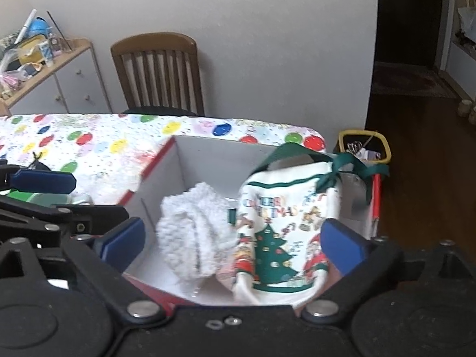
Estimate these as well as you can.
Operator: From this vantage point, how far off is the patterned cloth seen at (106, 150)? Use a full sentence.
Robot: The camera sees the patterned cloth seen at (106, 150) at a depth of 60.0 cm.
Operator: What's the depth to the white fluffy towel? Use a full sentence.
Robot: The distance from the camera to the white fluffy towel comes out to 33.3 cm.
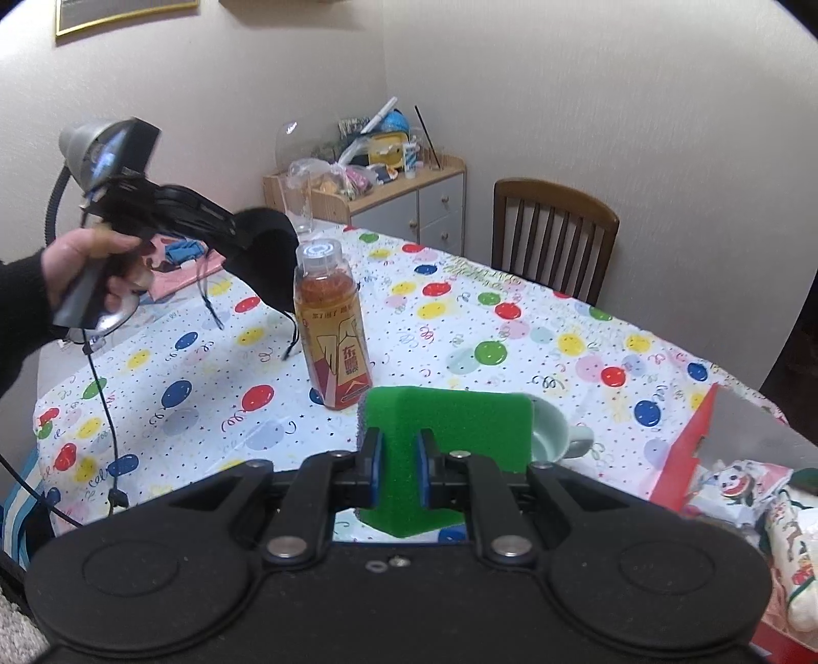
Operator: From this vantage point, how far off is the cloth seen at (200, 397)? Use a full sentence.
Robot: The camera sees the cloth seen at (200, 397) at a depth of 45.4 cm.
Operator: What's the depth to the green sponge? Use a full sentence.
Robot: The distance from the camera to the green sponge comes out to 15.7 cm.
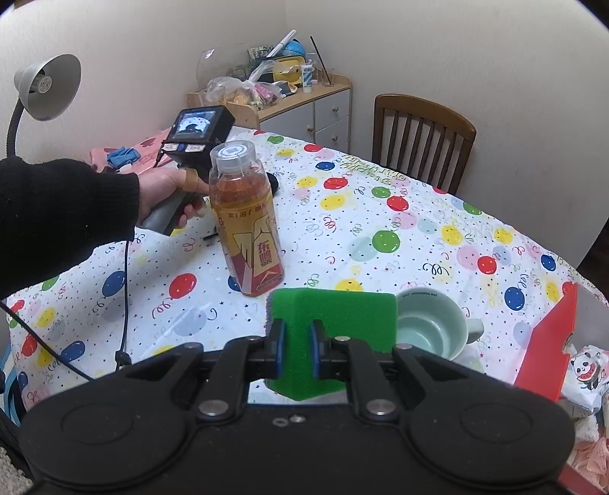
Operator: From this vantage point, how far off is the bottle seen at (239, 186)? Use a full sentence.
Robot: The camera sees the bottle seen at (239, 186) at a depth of 25.9 cm.
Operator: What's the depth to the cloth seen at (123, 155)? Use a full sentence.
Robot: The distance from the camera to the cloth seen at (123, 155) comes out to 66.0 cm.
